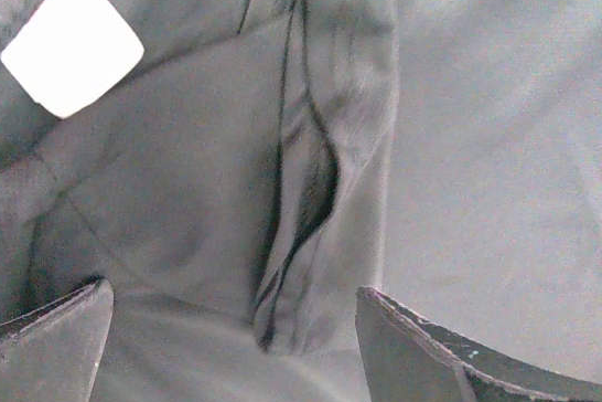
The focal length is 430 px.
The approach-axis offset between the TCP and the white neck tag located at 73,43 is 3.5 centimetres.
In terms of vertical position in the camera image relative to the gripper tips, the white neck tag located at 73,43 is further up.
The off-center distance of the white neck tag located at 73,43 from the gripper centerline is 4.2 centimetres left.
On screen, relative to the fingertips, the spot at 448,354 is lower.
